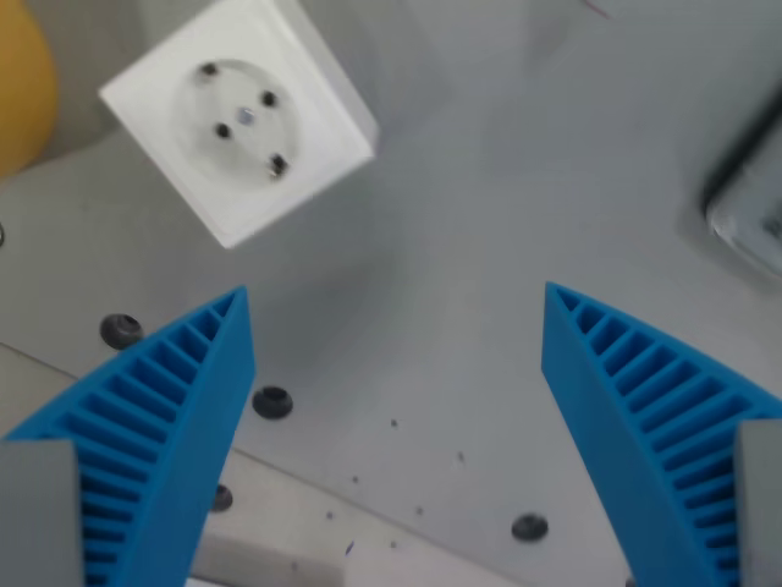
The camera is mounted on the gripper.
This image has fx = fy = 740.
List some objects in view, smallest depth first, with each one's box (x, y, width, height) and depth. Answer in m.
1. white power socket: [101, 0, 278, 247]; 0.242 m
2. yellow round object: [0, 0, 57, 177]; 0.248 m
3. black and silver device: [703, 86, 79, 190]; 0.279 m

